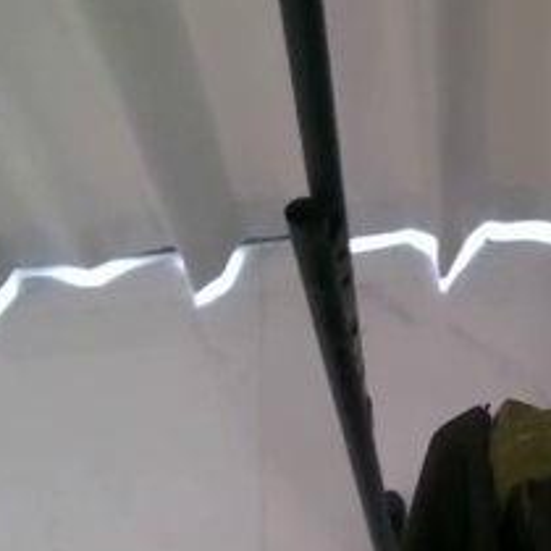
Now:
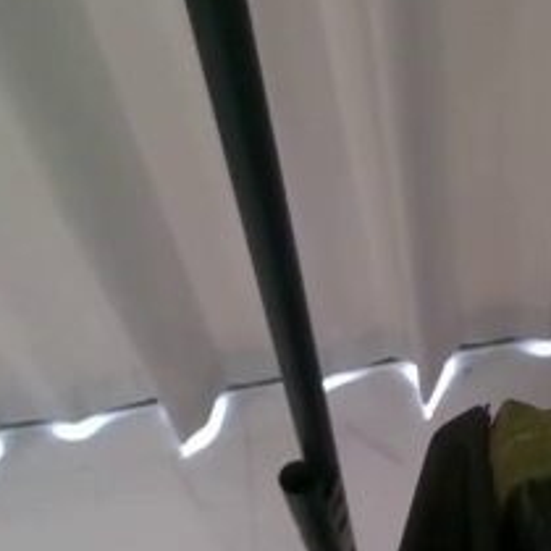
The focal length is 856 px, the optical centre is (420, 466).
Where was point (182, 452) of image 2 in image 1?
[196, 301]
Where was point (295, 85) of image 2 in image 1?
out of view
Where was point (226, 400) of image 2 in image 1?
[243, 253]
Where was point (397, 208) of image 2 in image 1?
[427, 51]
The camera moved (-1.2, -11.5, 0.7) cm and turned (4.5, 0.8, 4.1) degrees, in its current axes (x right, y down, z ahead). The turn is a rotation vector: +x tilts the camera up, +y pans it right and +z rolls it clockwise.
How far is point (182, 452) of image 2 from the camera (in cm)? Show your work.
Same point in image 1: (196, 301)
Lens distortion: small
Without the rotation = (196, 301) rotated by (-4.5, -0.8, -4.1) degrees = (177, 386)
Parallax in y = 386 - 452 = -66 px
Pixels from centre = 386 - 466 = -80 px
Depth = (focal length × move down - pixels from centre × move ahead) / parallax = (856 × (-11.5) - (-80) × 0.7) / (-66) = (-9844 - (-56)) / (-66) = -9788 / (-66) = 148.3 cm
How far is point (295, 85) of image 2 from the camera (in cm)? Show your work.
Same point in image 1: out of view, so can't triangulate
Depth by eye ≈ 105.1 cm
